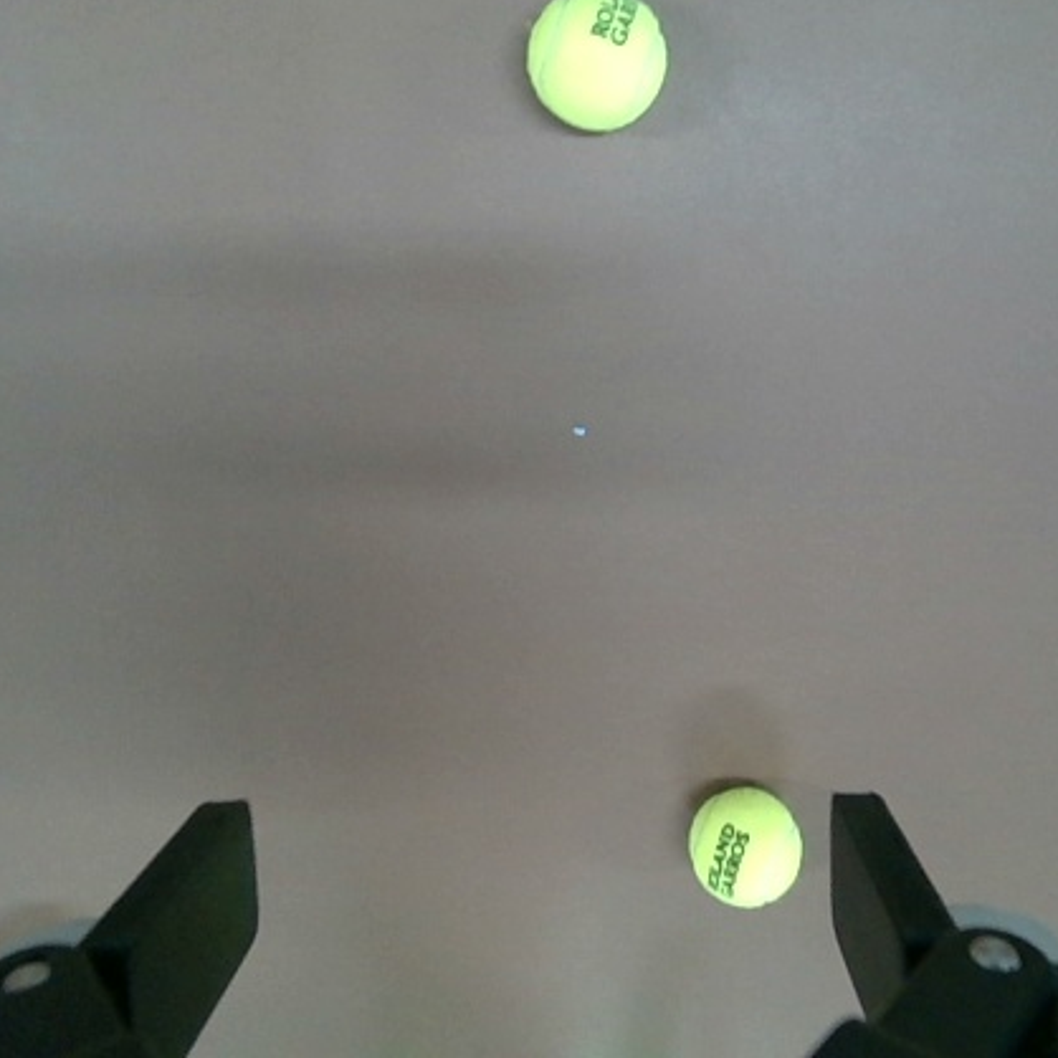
From the lens, the tennis ball at (598, 59) is about 0.46 meters away.
To grasp the tennis ball at (598, 59), the gripper must open about 0.07 meters.
